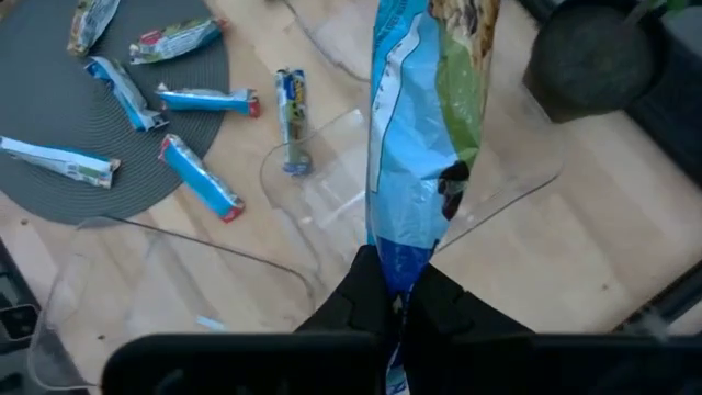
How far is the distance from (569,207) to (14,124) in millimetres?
734

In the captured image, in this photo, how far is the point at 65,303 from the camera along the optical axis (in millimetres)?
442

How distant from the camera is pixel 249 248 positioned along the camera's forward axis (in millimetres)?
434

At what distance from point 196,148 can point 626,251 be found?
526mm

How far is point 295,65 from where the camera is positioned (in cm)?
46.0

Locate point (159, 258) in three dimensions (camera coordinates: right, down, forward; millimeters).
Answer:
(-241, 73, 441)

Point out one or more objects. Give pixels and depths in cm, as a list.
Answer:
- blue granola bar (422, 132): 7.2 cm

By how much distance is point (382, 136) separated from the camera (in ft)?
0.246

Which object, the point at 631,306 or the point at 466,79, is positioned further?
the point at 631,306

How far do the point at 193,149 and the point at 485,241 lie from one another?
14.87 inches

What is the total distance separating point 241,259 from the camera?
43.3 cm

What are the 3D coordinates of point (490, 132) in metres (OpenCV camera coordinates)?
(0.166, -0.081, 0.427)

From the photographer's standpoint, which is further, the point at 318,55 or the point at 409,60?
the point at 318,55

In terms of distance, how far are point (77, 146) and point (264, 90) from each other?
26.7cm

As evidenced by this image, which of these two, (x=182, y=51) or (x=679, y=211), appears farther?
(x=182, y=51)

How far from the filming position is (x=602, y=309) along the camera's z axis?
392mm

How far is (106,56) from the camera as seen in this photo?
0.487 meters

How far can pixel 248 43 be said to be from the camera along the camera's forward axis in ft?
1.548
